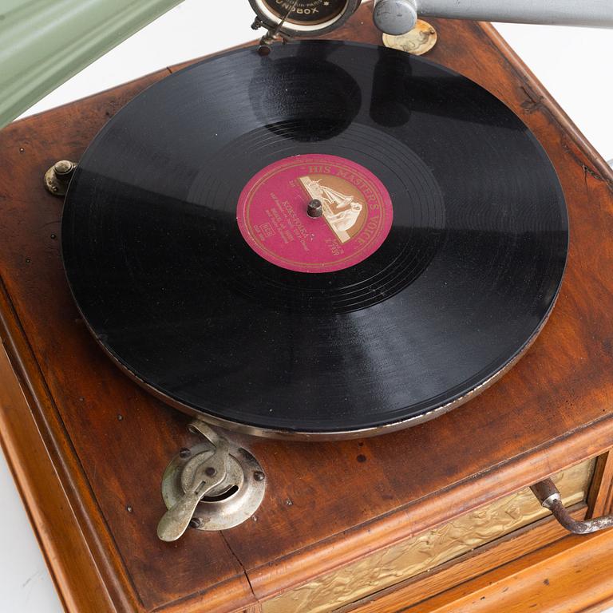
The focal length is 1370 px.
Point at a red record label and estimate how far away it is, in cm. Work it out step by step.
Pixel: (306, 233)
Opposite edges: (236, 212), (393, 214)
Size in pixels = sqrt((393 - 236)^2 + (214 - 212)^2) = 157 px
True size: about 7.6 cm
Depth = focal length * true size / size in pixels = 1370 * 7.6 / 157 = 66.3 cm
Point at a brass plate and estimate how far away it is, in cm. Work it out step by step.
Pixel: (413, 39)
Opposite edges: (385, 45), (436, 35)
Size in pixels = sqrt((436 - 385)^2 + (45 - 35)^2) = 52 px
True size: about 2.8 cm
Depth = focal length * true size / size in pixels = 1370 * 2.8 / 52 = 73.8 cm
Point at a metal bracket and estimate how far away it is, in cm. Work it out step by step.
Pixel: (210, 485)
Opposite edges: (159, 536), (245, 450)
Size in pixels = sqrt((245 - 159)^2 + (536 - 450)^2) = 122 px
True size: about 5.3 cm
Depth = focal length * true size / size in pixels = 1370 * 5.3 / 122 = 59.5 cm
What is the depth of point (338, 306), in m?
0.626
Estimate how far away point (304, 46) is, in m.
0.714
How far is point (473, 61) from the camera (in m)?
0.752
